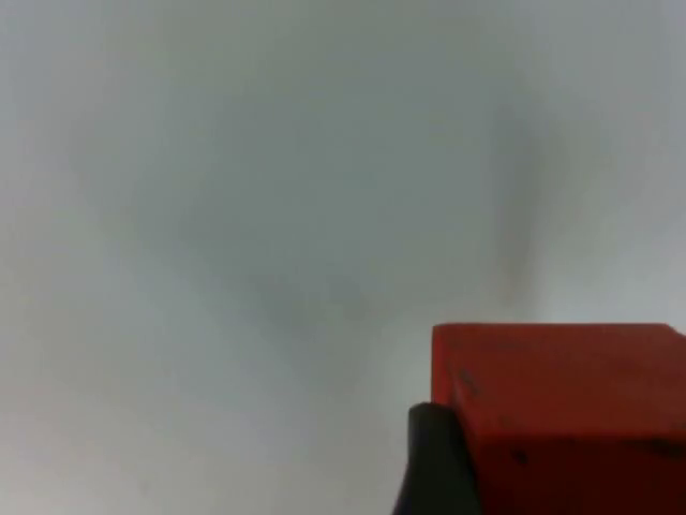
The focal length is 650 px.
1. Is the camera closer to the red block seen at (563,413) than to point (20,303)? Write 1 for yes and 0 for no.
1
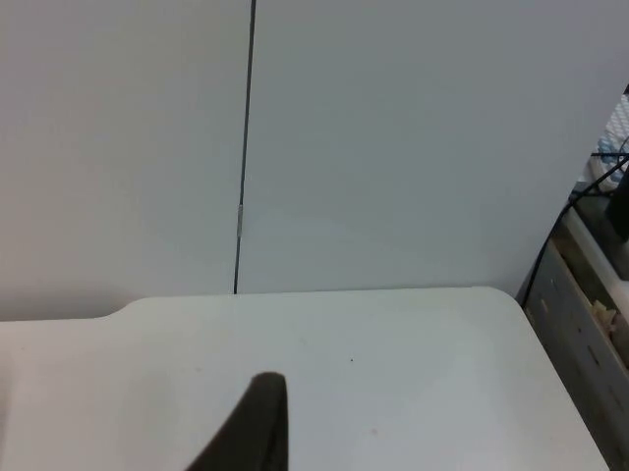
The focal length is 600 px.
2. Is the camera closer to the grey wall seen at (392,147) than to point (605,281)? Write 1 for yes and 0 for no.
1
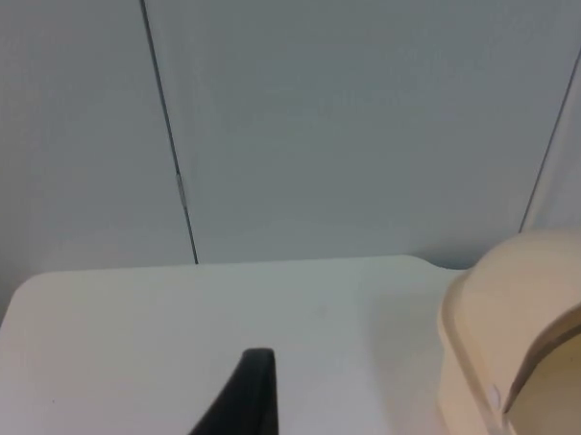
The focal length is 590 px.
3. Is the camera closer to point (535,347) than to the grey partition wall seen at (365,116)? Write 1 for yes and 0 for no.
1
